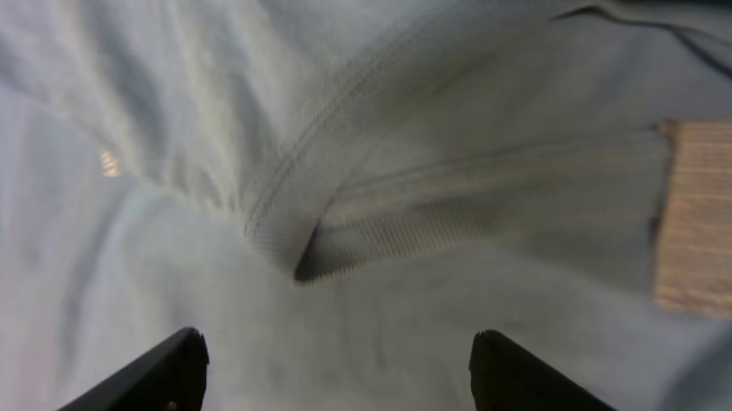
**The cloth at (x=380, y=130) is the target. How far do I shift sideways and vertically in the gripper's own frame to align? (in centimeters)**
Right: 1.3 cm, up: 3.8 cm.

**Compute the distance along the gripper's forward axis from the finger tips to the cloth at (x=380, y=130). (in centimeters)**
5.1 cm.

